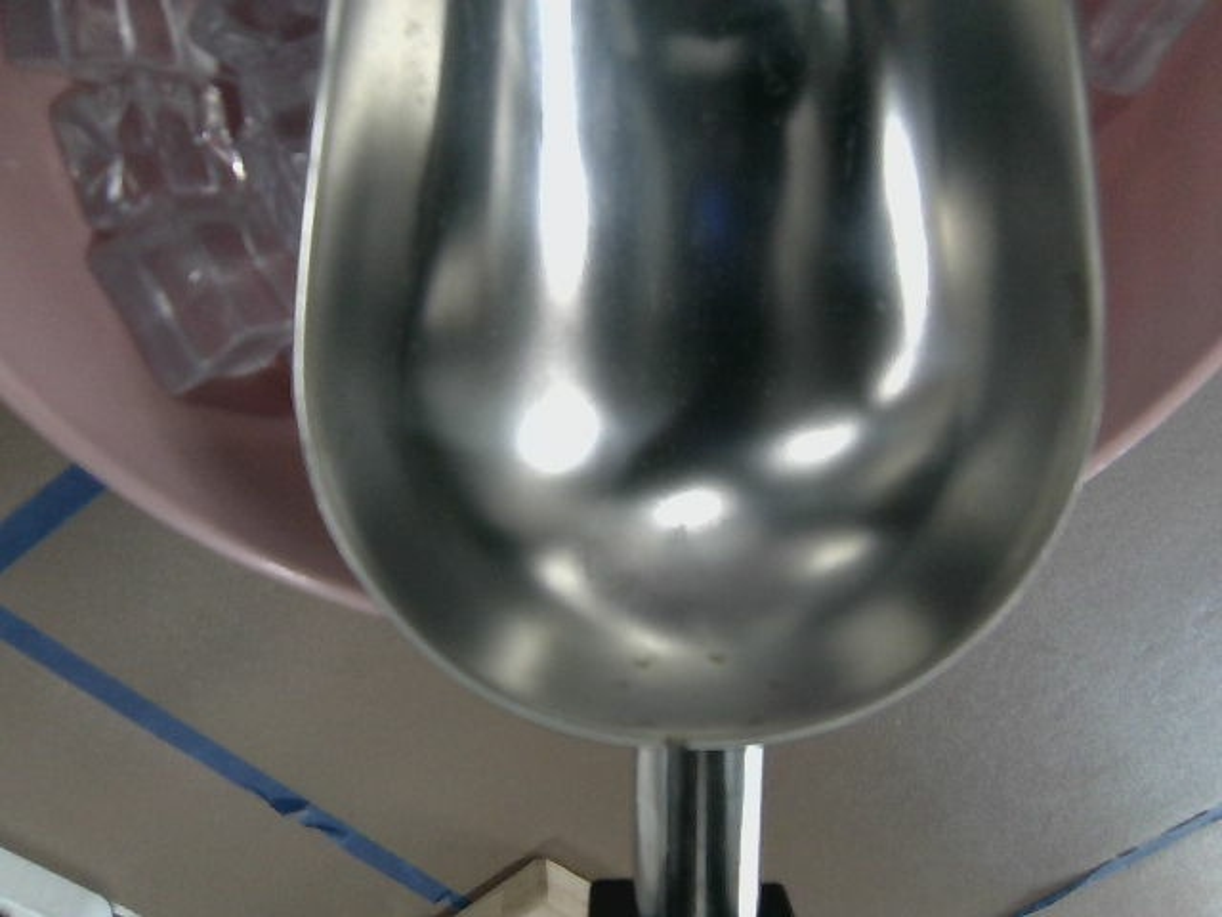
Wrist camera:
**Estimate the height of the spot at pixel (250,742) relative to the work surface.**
~0.0 in

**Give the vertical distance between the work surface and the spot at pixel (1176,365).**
~3.1 in

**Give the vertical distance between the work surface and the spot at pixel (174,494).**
~2.8 in

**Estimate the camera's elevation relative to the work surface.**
~7.7 in

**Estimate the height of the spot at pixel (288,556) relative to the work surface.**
~2.8 in

